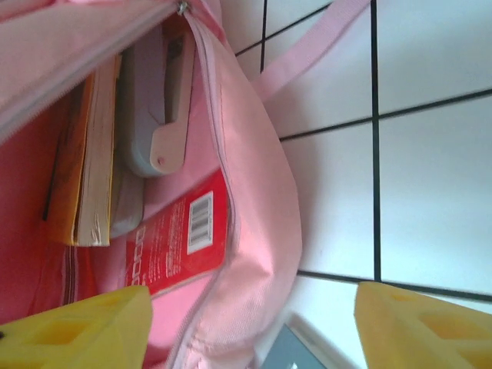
TCP delta to the pink strap near (x=308, y=50): right 4.6 cm, up 6.3 cm and forward 19.0 cm
left or right from the fingertips to the red packet: left
the red packet offset from the gripper tips along pointing direction: 12.2 cm
